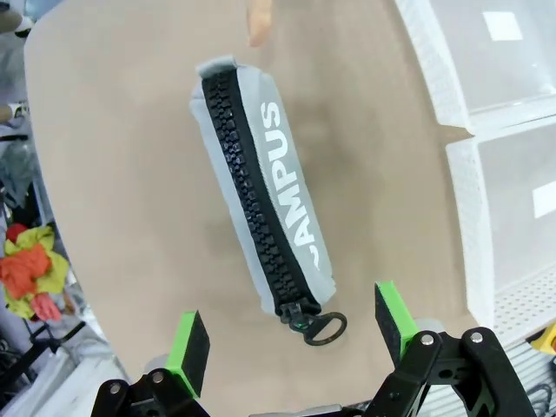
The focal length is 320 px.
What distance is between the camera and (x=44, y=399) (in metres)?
1.006

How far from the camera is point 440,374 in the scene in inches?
3.51

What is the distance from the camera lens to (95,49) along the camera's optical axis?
10.62 inches

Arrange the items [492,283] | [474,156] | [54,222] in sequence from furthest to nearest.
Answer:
1. [54,222]
2. [492,283]
3. [474,156]

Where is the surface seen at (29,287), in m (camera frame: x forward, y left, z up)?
(1.051, 1.104, -0.324)

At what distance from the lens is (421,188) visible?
0.289m

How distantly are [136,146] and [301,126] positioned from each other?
6.49 inches

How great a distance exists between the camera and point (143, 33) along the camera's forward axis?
10.48 inches

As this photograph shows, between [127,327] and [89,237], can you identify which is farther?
[127,327]

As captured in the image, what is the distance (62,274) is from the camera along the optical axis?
1.153 meters

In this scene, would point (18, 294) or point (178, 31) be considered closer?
point (178, 31)

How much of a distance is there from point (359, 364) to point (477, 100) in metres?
0.321

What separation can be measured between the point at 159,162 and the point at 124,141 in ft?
0.151

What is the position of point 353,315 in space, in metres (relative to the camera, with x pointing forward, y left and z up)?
(0.321, -0.079, -0.110)

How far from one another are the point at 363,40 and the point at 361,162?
0.393 feet

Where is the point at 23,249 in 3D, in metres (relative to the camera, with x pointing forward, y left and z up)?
(1.063, 1.130, -0.160)

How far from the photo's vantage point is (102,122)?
287 mm

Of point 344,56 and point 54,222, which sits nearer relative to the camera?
point 344,56

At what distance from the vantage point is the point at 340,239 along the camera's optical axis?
30.3cm

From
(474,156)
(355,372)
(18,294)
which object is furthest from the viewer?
(18,294)

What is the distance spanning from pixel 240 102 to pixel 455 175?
21.0 cm

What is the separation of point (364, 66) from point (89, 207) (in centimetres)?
32.2

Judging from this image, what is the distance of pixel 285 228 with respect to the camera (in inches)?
9.81
